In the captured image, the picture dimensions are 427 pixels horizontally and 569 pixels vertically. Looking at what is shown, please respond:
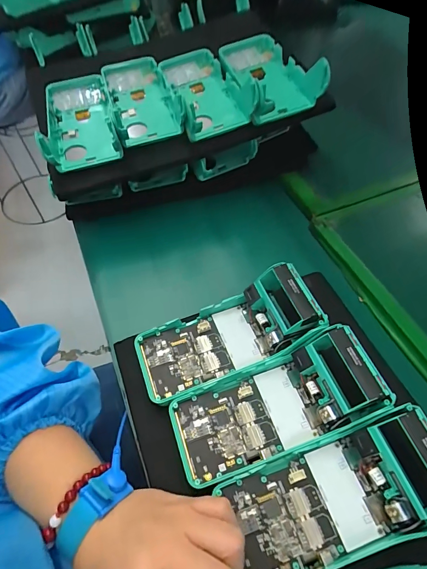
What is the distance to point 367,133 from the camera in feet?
2.472

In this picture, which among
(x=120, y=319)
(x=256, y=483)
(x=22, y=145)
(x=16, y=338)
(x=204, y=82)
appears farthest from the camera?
(x=22, y=145)

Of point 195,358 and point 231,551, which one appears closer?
point 231,551

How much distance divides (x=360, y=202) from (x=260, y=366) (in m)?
0.282

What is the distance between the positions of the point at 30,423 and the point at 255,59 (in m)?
0.505

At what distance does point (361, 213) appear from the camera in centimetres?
45.4

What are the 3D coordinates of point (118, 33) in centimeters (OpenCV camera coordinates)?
(-19.6, -51.6, 69.1)

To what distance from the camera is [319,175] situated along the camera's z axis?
2.658 feet

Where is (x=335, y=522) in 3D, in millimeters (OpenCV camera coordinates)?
(91, 179, 250)

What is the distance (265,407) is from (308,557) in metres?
0.107

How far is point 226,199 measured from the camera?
50.4 centimetres

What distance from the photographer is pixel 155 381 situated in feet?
1.016

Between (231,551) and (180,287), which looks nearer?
(231,551)

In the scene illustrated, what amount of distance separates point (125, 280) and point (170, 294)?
7.4cm

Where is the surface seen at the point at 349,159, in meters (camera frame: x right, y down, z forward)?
(0.320, -0.295, 0.791)

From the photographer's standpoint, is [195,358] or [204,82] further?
[204,82]

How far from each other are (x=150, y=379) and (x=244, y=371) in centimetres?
8.7

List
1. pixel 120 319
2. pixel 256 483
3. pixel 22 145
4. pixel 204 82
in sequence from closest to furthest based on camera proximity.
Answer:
pixel 256 483 < pixel 204 82 < pixel 120 319 < pixel 22 145

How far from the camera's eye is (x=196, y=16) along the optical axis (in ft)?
1.949

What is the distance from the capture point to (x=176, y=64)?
472 millimetres

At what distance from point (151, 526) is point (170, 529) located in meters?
0.013

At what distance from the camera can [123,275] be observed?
0.507 meters

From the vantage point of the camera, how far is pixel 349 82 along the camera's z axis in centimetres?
66.3
